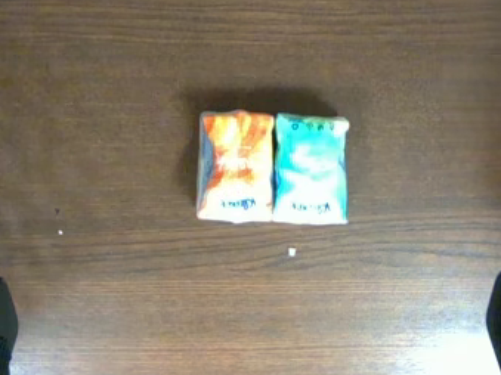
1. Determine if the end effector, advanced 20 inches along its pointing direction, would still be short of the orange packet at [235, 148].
nope
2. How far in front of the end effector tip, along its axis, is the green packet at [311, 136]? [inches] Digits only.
8.7
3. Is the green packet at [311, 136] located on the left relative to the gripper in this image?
nope
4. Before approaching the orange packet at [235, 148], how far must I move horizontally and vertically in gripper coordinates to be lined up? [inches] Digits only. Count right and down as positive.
-0.5, 3.2
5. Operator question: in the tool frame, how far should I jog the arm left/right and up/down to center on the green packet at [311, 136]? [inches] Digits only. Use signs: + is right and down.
1.5, 2.9
